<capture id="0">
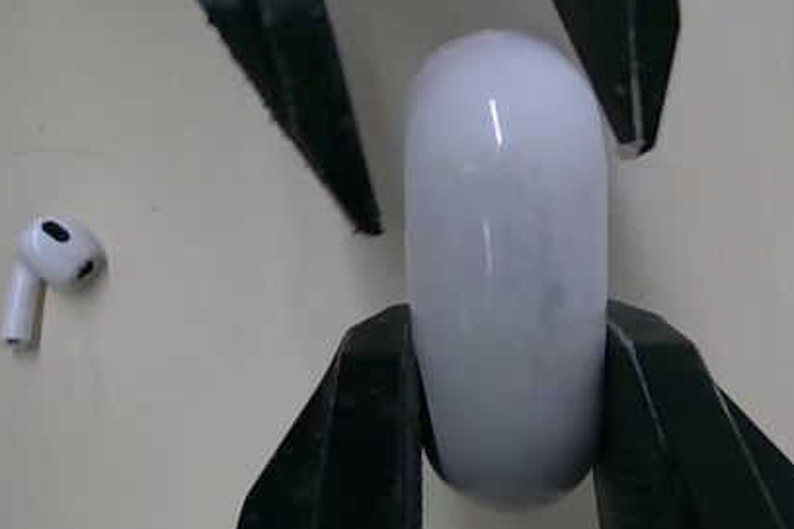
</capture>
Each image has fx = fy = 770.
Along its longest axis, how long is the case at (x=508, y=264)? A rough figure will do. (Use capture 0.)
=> ~5cm
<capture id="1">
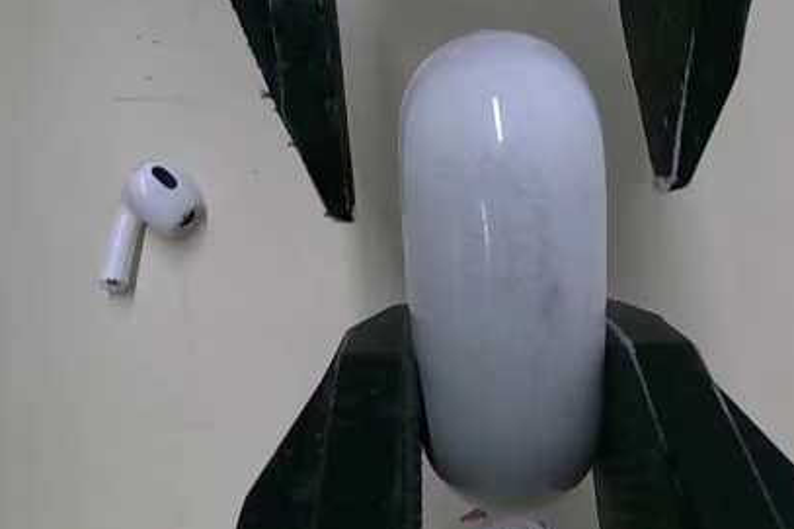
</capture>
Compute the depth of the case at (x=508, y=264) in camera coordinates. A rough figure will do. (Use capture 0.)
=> ~7cm
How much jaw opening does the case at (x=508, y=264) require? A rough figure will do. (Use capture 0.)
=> ~2cm
